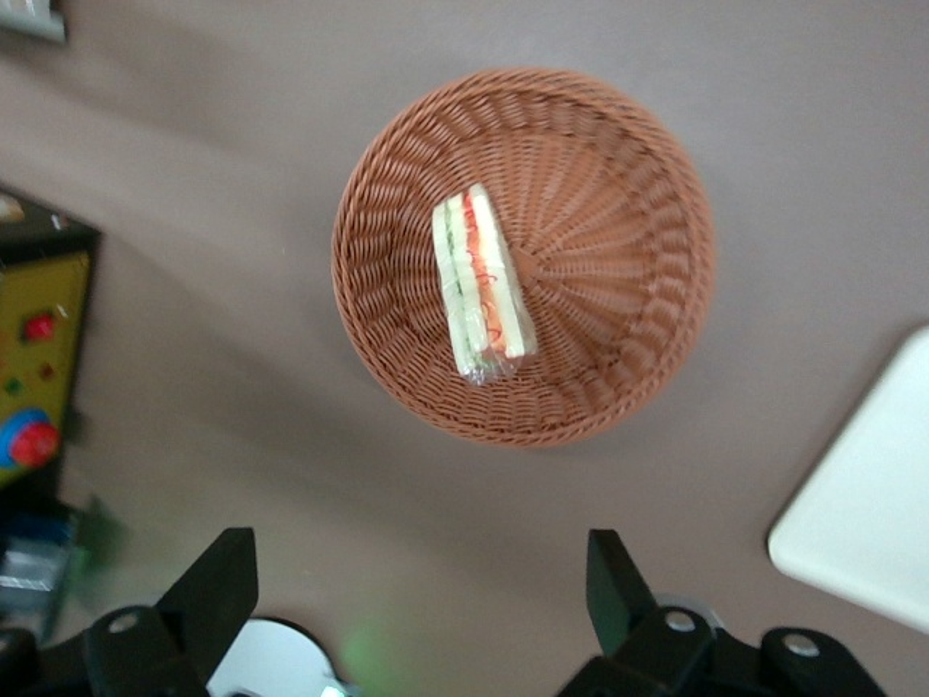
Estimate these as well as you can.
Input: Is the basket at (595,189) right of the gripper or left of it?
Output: Right
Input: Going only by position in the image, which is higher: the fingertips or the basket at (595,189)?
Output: The basket at (595,189)
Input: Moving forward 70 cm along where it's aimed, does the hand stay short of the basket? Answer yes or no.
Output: No
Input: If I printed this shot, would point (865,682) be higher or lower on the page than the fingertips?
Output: Lower
